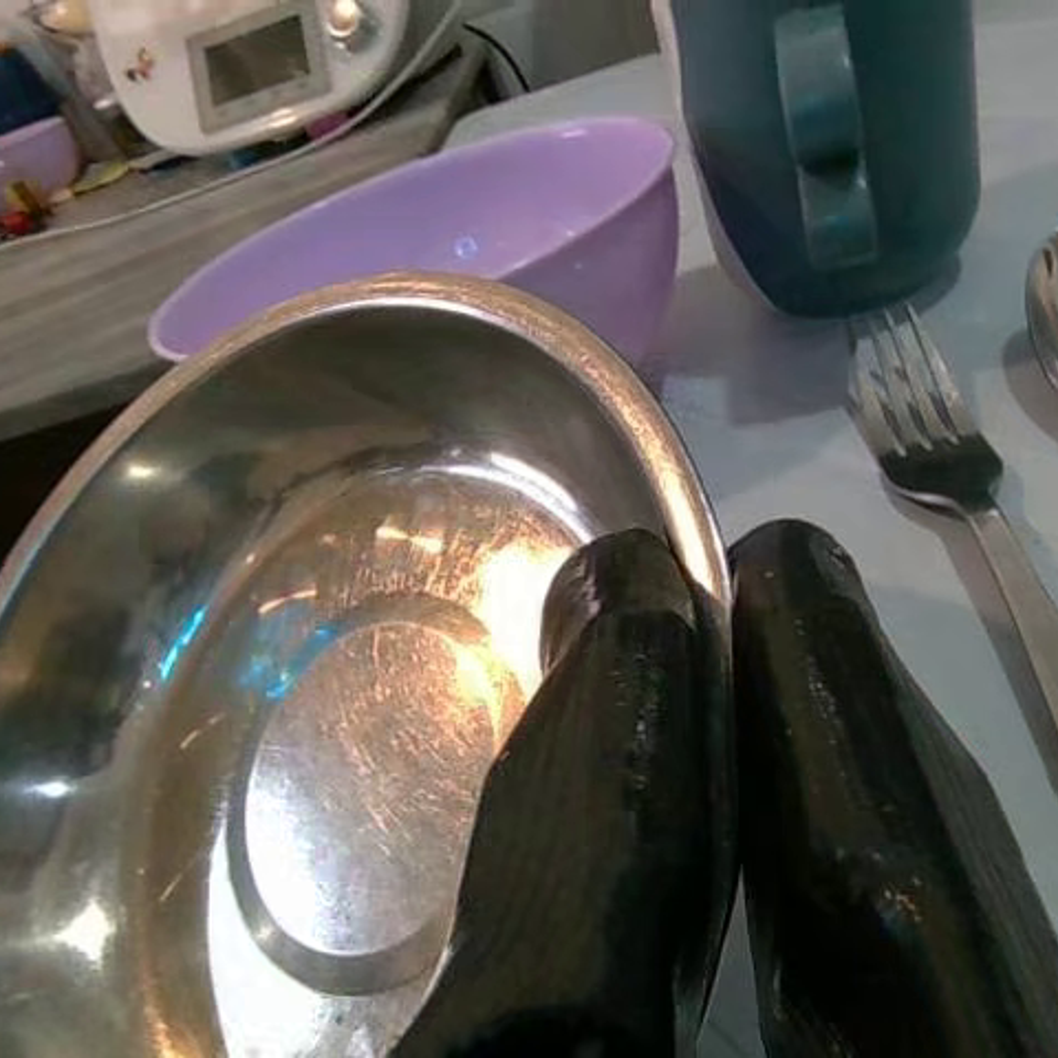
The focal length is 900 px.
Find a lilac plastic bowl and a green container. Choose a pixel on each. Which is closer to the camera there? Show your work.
Lilac plastic bowl: pixel (560, 210), depth ≈ 26.8 cm
Green container: pixel (832, 111), depth ≈ 18.3 cm
Depths: 18.3 < 26.8
Closer: green container
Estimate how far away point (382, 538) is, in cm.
15.6
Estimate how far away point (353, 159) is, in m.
0.64
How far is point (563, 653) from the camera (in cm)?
7.9
